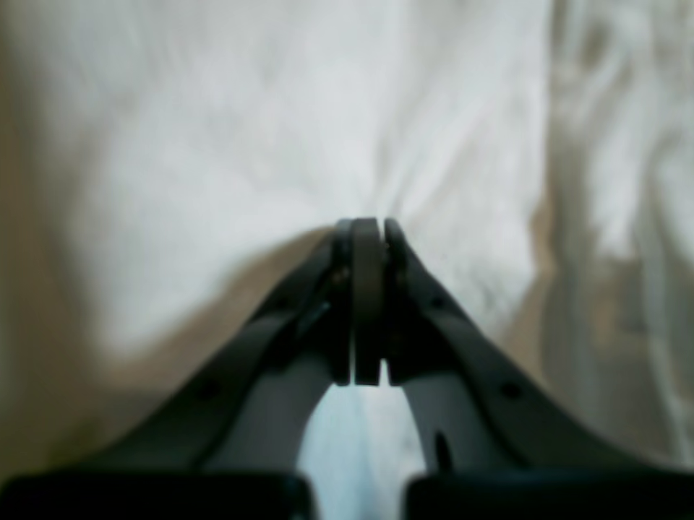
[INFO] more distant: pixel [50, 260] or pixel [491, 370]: Pixel [50, 260]
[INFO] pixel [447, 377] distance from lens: 73 mm
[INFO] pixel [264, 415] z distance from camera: 70 mm
